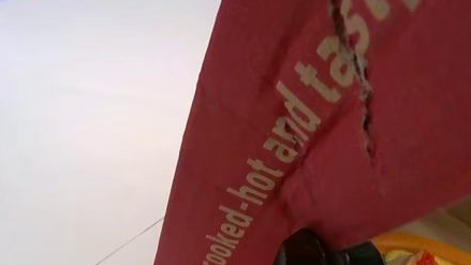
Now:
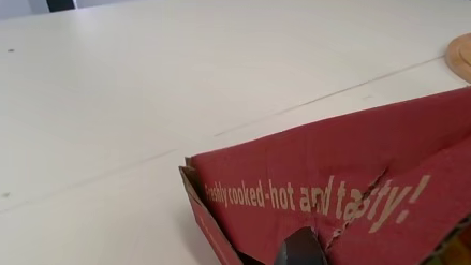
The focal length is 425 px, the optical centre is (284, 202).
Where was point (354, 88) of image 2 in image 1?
hidden
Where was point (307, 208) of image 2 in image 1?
moved
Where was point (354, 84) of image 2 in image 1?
hidden
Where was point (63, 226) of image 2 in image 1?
out of view
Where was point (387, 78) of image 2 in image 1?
hidden
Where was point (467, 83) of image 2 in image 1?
hidden
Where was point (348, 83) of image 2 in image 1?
hidden
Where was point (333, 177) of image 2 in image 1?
moved
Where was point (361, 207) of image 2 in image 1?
moved
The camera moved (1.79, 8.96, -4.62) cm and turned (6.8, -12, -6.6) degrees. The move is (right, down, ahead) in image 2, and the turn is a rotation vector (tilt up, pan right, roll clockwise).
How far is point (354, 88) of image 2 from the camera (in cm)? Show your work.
Same point in image 1: hidden, so can't triangulate
Depth ≈ 39.7 cm
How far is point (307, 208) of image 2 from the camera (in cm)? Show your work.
Same point in image 1: it moved, so can't triangulate
Depth ≈ 10.8 cm
